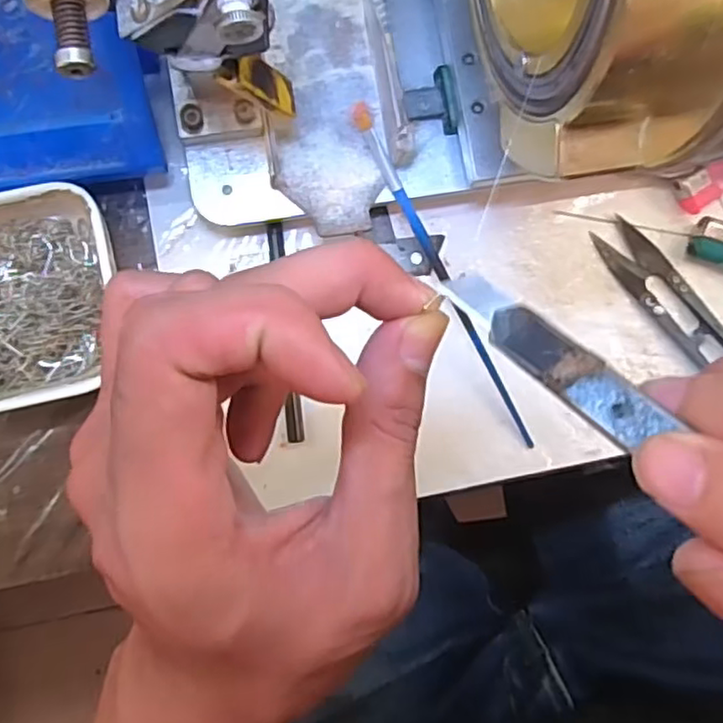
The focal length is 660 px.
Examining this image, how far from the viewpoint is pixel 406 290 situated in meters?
0.148

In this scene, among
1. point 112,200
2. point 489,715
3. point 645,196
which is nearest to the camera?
point 112,200

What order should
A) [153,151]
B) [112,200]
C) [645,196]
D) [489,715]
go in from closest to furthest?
[153,151]
[112,200]
[645,196]
[489,715]

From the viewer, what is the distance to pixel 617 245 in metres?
0.302

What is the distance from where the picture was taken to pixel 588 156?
0.156 m

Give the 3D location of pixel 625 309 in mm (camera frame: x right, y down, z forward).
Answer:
(120, -26, 304)

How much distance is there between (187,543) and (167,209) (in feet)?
0.643

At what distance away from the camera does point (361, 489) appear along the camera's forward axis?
154 millimetres

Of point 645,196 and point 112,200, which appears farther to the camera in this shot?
point 645,196

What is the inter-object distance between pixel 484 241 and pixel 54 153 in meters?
0.184

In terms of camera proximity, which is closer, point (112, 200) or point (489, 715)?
point (112, 200)

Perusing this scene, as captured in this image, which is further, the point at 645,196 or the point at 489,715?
the point at 489,715

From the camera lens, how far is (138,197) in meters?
0.279

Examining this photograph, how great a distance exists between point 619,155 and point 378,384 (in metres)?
0.080

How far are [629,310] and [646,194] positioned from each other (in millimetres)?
55

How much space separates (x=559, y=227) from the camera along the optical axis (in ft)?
0.985

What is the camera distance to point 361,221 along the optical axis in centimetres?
26.1

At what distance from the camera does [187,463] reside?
123 millimetres

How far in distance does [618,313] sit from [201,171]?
7.69 inches

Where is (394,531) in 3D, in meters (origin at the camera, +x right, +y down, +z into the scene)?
(0.007, 0.036, 0.151)

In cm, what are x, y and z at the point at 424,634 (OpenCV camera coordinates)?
(3.6, 15.5, 41.4)

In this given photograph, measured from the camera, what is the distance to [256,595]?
0.455ft

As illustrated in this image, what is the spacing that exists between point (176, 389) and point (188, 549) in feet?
0.098
